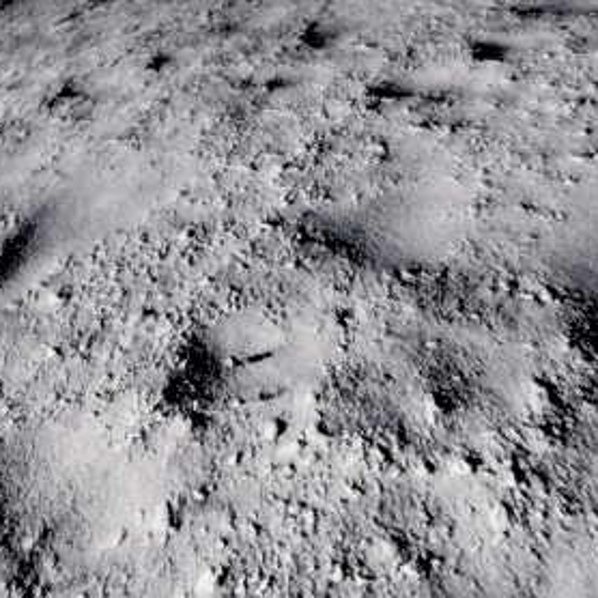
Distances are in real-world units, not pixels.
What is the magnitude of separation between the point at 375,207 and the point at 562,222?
1142 millimetres

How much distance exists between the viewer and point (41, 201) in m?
5.66

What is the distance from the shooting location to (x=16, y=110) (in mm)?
7923

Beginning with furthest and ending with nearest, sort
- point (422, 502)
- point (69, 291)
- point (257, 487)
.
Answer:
point (69, 291), point (257, 487), point (422, 502)

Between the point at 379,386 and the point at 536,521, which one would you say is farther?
the point at 379,386

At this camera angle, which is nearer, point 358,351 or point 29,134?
point 358,351

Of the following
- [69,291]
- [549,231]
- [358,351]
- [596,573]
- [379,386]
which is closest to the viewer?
[596,573]

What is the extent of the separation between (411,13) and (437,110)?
2916mm

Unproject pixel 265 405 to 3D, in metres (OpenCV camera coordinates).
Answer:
(-0.13, 0.46, 3.12)

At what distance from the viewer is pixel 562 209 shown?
3.59 metres

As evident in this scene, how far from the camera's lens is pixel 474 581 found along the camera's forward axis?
2219 millimetres

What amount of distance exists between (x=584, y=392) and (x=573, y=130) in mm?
2288

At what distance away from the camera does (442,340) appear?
3090mm

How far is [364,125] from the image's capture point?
17.0 ft

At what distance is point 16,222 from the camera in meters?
5.47

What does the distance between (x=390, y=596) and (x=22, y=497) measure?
1.70 m

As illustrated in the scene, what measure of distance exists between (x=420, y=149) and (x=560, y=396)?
2.42 metres

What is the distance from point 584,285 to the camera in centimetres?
309

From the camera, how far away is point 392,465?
8.72ft

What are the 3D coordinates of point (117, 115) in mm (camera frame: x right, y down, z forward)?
(-1776, -1846, 6902)

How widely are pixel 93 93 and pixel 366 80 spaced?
11.0 feet

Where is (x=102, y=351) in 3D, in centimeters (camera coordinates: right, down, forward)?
(-102, 26, 381)
